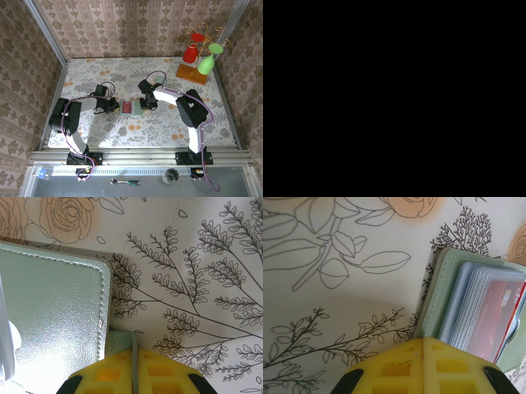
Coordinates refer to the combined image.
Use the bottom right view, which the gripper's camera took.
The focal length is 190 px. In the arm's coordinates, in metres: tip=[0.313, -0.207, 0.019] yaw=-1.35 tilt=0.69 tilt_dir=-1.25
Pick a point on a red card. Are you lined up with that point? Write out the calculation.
Red card: at (497, 312)
Going straight down, the gripper lands at: (417, 342)
Gap right in the image ≈ 0.044 m
Gap up in the image ≈ 0.008 m
Image right, in the arm's axes = (cos(yaw), sin(yaw)) = (cos(-1.35), sin(-1.35)) = (0.219, -0.976)
Image up, in the arm's axes = (-sin(yaw), cos(yaw)) = (0.976, 0.219)
Move = gap right × image right + gap up × image up = 0.044 × (0.219, -0.976) + 0.008 × (0.976, 0.219) = (0.017, -0.041) m
Target = tip + move = (0.313, -0.207) + (0.017, -0.041) = (0.330, -0.248) m
Distance to move = √(0.017² + (-0.041)²) = 0.044 m
Lined up (within 0.02 m)? 0.044 ≥ 0.02, so no
